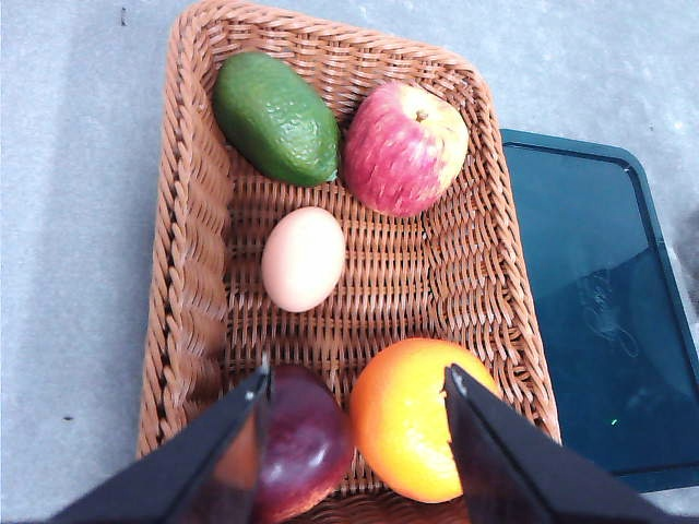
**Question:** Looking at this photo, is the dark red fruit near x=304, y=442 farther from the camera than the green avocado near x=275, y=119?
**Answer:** Nope

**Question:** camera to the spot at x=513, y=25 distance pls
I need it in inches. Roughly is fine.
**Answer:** Close to 18 in.

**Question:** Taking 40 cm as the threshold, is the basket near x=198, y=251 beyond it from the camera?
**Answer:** Nope

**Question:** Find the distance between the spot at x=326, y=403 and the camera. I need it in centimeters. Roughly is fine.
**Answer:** Somewhere near 22 cm.

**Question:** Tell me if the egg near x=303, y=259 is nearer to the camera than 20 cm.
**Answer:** Nope

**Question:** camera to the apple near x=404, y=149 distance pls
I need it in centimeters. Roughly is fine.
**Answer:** Looks like 27 cm.

